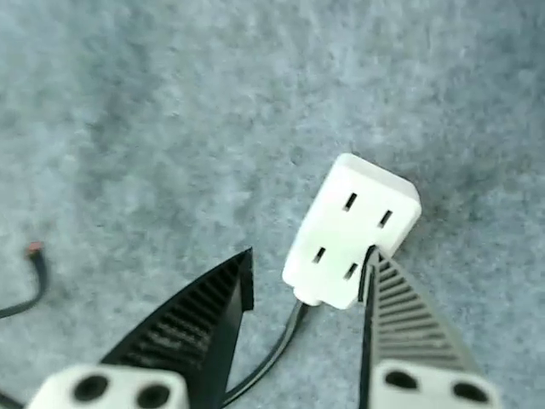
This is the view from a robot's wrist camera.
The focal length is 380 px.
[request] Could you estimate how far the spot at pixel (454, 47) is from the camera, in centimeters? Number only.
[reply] 12.0
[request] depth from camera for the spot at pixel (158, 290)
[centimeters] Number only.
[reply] 16.8
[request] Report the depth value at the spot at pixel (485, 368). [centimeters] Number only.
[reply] 14.9
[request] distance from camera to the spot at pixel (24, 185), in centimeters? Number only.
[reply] 16.5
